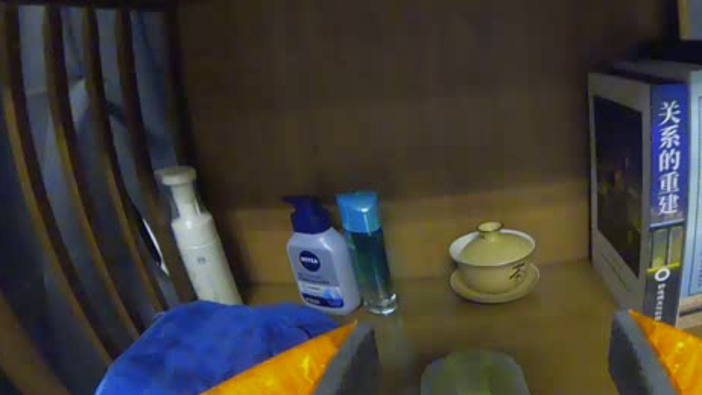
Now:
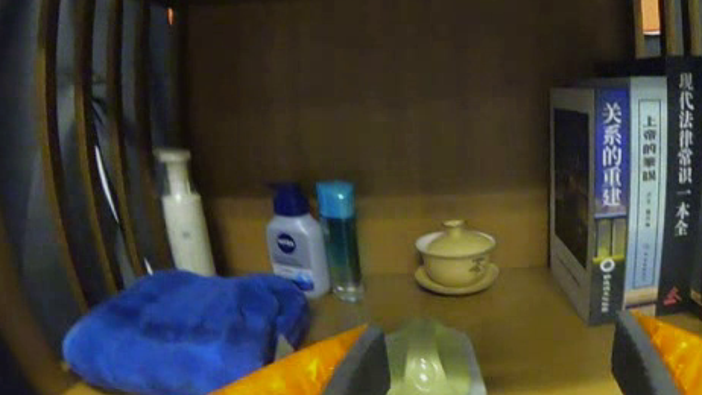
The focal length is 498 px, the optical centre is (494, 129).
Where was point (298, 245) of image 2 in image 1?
[323, 262]
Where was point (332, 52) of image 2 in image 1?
[341, 44]
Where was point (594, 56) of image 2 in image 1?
[635, 35]
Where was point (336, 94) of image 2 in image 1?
[350, 91]
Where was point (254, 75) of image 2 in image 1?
[257, 75]
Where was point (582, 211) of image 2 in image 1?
[633, 216]
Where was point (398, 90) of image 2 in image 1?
[419, 82]
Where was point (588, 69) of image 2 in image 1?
[629, 49]
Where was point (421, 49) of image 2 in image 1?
[441, 35]
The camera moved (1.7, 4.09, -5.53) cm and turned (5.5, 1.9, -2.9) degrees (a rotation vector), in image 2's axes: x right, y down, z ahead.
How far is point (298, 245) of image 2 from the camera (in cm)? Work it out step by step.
Match in image 1: (323, 262)
Lens distortion: too large to triangulate
Depth ≈ 47.5 cm
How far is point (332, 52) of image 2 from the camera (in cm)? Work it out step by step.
Match in image 1: (341, 44)
Lens distortion: too large to triangulate
Depth ≈ 54.7 cm
